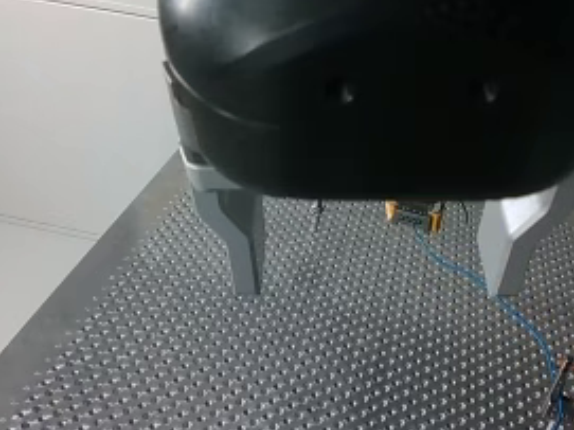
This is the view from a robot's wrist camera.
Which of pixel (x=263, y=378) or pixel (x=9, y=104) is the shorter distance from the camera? pixel (x=263, y=378)
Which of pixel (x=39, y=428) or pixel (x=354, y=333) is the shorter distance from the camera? pixel (x=39, y=428)
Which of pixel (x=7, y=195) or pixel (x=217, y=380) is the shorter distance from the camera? pixel (x=217, y=380)
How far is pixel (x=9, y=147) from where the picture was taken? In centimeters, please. 188.7
